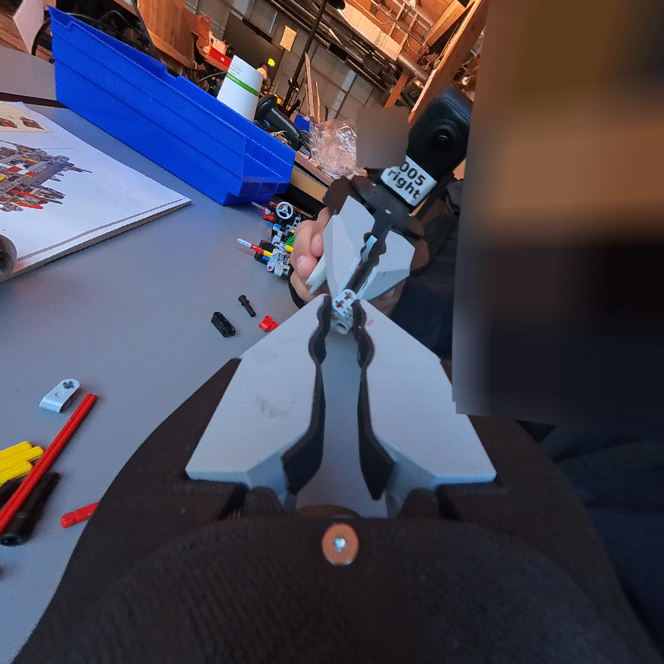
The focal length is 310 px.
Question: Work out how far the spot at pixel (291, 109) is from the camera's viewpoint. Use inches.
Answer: 173 in

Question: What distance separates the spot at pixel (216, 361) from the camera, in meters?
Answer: 0.22 m

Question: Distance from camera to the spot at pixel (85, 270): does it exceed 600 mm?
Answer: no

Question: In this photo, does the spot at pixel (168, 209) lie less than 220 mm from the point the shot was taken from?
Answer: no

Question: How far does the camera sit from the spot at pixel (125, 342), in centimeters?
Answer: 19 cm

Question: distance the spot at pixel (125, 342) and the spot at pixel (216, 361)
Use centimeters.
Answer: 5 cm

